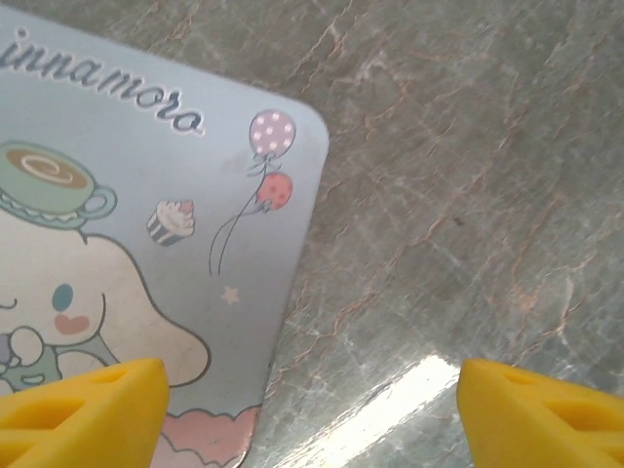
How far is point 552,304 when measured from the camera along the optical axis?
22.5 cm

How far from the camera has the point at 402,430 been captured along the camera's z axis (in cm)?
20.3

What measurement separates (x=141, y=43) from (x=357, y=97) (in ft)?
0.393

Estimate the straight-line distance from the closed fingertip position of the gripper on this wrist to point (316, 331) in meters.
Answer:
0.109

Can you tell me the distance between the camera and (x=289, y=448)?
192 mm

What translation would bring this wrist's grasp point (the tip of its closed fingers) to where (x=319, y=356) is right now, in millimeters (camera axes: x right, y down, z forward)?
(5, 29, 106)

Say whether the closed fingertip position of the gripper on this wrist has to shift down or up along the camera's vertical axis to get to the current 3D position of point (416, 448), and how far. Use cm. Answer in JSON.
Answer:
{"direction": "down", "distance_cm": 7.9}

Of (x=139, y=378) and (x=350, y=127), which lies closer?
(x=139, y=378)

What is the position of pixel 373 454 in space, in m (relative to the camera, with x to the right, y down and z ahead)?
(0.035, 0.115, 0.199)

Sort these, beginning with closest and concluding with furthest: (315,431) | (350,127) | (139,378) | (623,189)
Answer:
(139,378) → (315,431) → (350,127) → (623,189)

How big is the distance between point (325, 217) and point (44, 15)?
0.584 feet

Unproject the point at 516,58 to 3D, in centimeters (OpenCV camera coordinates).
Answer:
(13.2, -11.1, 23.9)

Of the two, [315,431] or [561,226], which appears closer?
[315,431]

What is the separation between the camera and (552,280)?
0.745 ft

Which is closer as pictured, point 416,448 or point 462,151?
point 416,448

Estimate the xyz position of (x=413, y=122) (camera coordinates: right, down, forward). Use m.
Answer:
(0.062, -0.066, 0.223)

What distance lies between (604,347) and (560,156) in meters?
0.119

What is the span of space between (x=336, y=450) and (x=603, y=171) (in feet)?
0.768

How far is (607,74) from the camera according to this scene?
0.250m

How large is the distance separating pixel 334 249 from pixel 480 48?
0.157 meters

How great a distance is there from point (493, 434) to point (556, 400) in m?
0.015

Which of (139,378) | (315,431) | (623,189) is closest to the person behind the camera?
(139,378)

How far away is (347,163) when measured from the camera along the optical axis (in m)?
0.213

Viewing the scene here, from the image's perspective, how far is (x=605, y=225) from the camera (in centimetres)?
23.7

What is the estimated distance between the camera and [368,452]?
0.199 metres

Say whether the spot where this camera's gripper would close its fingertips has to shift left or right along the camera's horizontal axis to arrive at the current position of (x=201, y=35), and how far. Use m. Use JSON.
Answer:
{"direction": "left", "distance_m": 0.059}

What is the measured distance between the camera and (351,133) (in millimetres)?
216
